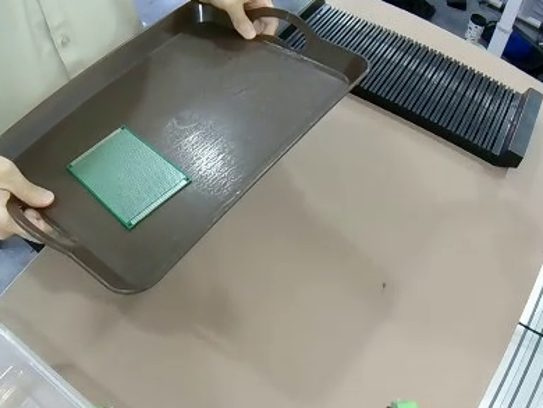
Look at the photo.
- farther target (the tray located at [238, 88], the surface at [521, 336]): the surface at [521, 336]
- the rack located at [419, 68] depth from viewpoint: 0.838m
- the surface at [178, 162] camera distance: 0.526m
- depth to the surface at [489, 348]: 0.591m
